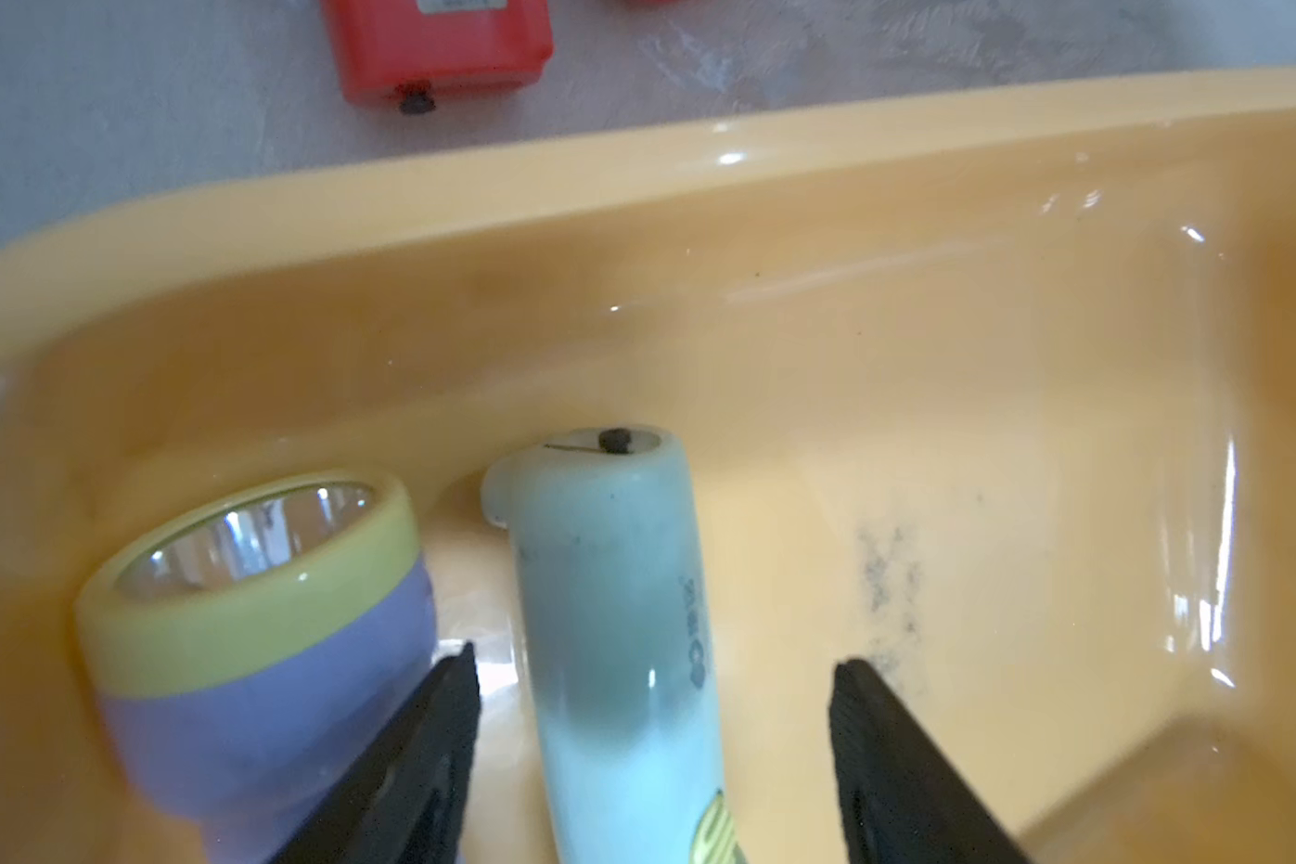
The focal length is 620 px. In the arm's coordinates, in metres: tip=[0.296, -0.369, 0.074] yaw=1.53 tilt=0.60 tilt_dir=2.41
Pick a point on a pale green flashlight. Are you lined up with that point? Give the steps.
Pale green flashlight: at (617, 624)
Where the gripper would land, going straight down: (638, 662)
Offset right in the picture ≈ -0.003 m
Offset up in the picture ≈ 0.006 m
Picture right, in the arm's axes = (cos(yaw), sin(yaw)) = (cos(1.53), sin(1.53)) = (0.041, 0.999)
Picture up, in the arm's axes = (-sin(yaw), cos(yaw)) = (-0.999, 0.041)
Move = offset right · picture right + offset up · picture up = -0.003 · (0.041, 0.999) + 0.006 · (-0.999, 0.041) = (-0.006, -0.003) m
Goal = tip + move = (0.296, -0.369) + (-0.006, -0.003) = (0.290, -0.372) m
Length of the move = √((-0.006)² + (-0.003)²) = 0.007 m
Lined up (within 0.02 m)? 0.007 < 0.02, so yes
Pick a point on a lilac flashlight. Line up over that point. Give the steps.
Lilac flashlight: at (262, 670)
Where the gripper would land, going straight down: (638, 662)
Offset right in the picture ≈ -0.054 m
Offset up in the picture ≈ 0.008 m
Picture right, in the arm's axes = (cos(yaw), sin(yaw)) = (cos(1.53), sin(1.53)) = (0.041, 0.999)
Picture up, in the arm's axes = (-sin(yaw), cos(yaw)) = (-0.999, 0.041)
Move = offset right · picture right + offset up · picture up = -0.054 · (0.041, 0.999) + 0.008 · (-0.999, 0.041) = (-0.010, -0.054) m
Goal = tip + move = (0.296, -0.369) + (-0.010, -0.054) = (0.286, -0.423) m
Length of the move = √((-0.010)² + (-0.054)²) = 0.055 m
Lined up already (within 0.02 m)? 0.055 ≥ 0.02, so no
